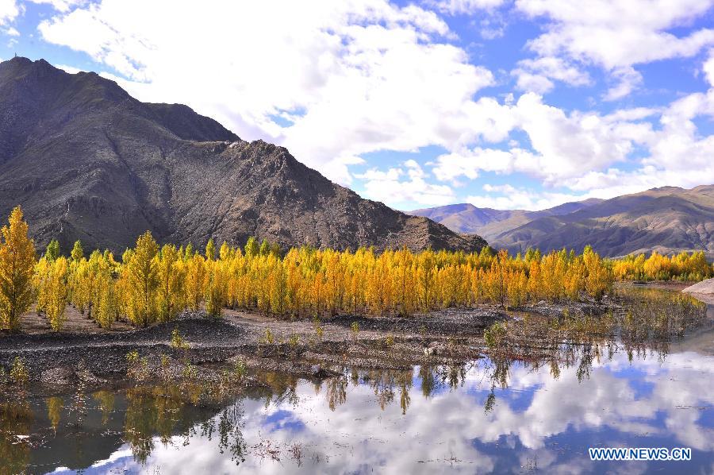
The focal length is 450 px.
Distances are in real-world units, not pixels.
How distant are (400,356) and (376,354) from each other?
2.39 meters

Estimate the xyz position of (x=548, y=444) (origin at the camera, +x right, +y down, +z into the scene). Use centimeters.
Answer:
(1057, 1140, 2462)

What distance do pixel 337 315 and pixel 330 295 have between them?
498 centimetres

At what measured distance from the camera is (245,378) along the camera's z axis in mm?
34156

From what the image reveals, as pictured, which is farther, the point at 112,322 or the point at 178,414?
the point at 112,322

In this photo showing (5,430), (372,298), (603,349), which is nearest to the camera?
(5,430)

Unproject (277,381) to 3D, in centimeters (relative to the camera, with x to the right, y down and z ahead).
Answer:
(-622, 1123, 3481)

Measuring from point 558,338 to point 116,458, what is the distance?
163ft

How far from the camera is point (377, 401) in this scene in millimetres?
30656

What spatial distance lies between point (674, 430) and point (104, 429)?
3277cm

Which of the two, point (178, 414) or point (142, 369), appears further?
point (142, 369)

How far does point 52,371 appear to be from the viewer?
106 ft

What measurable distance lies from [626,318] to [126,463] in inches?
2986

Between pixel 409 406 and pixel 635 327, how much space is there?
47161 mm

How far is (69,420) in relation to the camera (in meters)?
25.0

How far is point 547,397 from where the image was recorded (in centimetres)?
3247

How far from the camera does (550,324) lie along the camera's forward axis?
2608 inches

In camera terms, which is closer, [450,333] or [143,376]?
[143,376]

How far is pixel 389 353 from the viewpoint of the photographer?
4453cm

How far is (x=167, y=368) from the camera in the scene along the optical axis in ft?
116

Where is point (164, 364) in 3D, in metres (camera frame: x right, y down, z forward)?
(-15.38, 10.18, 35.69)

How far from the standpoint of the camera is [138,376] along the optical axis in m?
33.1

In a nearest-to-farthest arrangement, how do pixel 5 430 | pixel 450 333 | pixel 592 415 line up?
pixel 5 430 < pixel 592 415 < pixel 450 333
